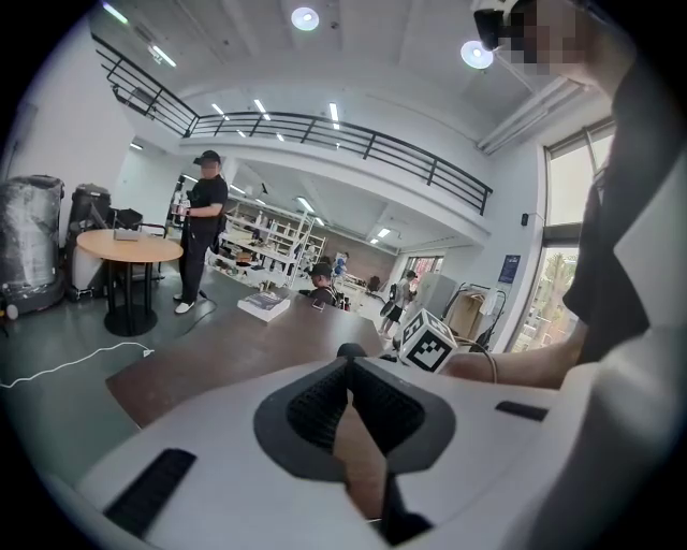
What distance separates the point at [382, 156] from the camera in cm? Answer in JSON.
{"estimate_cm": 256}
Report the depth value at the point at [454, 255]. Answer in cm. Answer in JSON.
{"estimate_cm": 336}
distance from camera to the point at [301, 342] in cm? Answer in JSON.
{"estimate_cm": 67}
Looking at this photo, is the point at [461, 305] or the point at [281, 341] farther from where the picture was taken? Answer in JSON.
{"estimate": "point at [461, 305]"}
